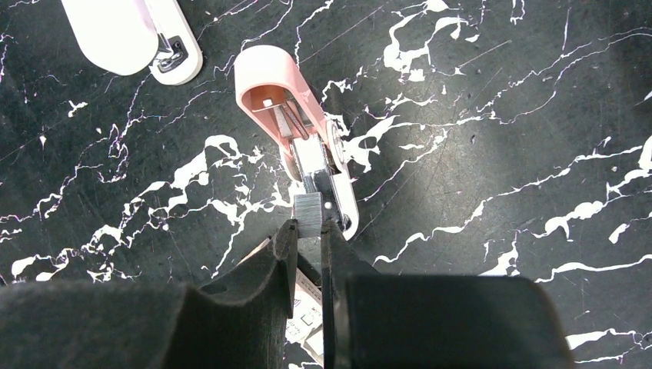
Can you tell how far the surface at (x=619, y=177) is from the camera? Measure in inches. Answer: About 6.4 in from the camera.
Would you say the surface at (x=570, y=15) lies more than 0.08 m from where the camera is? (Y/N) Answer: Y
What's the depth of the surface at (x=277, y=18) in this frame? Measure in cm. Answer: Around 17.3 cm.
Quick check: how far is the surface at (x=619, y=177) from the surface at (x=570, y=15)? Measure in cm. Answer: Roughly 8.1 cm in a straight line.
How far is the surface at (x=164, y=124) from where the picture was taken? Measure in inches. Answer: Around 7.7 in.
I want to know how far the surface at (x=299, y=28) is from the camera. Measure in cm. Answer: Looks like 17.3 cm.
